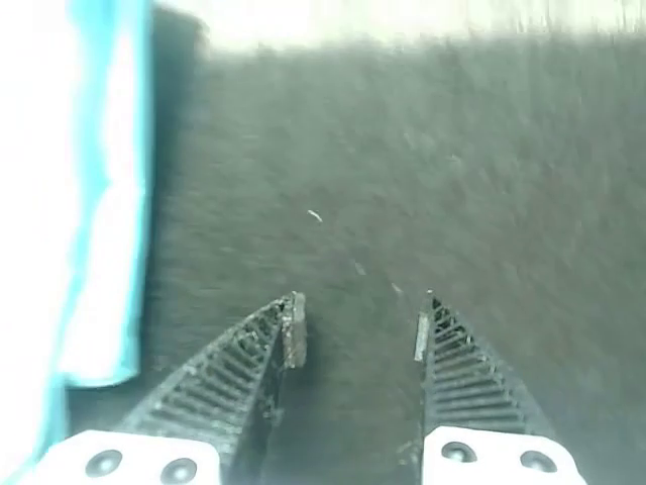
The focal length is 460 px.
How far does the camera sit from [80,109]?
12.7cm

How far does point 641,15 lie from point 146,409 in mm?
187

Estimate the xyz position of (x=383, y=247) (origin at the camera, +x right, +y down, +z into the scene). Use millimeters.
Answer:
(20, 3, 140)

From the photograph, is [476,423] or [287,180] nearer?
[476,423]

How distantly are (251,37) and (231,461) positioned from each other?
114 millimetres

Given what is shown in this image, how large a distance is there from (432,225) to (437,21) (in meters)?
0.064

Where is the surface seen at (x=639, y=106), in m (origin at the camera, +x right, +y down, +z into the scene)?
(0.105, -0.042, 0.149)

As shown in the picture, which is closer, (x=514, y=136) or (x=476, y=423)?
(x=476, y=423)

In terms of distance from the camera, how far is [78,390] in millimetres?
131

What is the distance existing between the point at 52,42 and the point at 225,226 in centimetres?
6.9

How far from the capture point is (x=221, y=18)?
0.136 metres

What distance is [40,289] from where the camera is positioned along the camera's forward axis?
12.5 cm

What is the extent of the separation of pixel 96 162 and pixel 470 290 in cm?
11.6

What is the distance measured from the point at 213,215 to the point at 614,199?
12.6 cm

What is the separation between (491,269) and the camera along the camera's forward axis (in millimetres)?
143

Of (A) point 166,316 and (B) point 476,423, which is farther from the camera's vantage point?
(A) point 166,316

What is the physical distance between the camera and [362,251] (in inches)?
5.49

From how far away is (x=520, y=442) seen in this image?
0.252 feet

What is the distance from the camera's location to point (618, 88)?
5.86 inches

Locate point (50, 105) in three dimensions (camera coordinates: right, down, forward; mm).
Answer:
(-73, -36, 126)

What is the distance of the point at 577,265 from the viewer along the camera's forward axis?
0.476 feet
